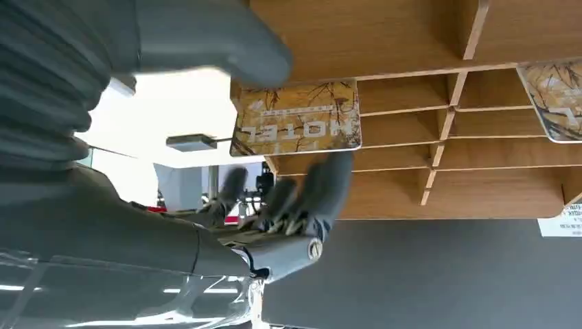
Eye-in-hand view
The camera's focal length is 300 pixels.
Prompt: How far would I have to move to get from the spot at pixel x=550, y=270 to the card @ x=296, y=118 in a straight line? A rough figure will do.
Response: 11 inches

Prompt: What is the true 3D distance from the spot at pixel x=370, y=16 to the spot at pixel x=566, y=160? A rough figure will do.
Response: 6 inches

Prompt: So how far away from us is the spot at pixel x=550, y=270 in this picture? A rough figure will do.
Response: 10 inches

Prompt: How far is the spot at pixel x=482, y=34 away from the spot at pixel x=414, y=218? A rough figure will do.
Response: 6 inches

